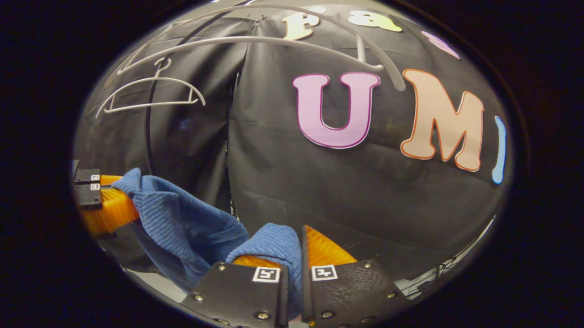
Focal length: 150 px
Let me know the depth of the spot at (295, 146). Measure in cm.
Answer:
Maybe 51.4cm.
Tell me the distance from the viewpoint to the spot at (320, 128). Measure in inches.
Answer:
It's about 18.0in away.
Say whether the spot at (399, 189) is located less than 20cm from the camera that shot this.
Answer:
No.
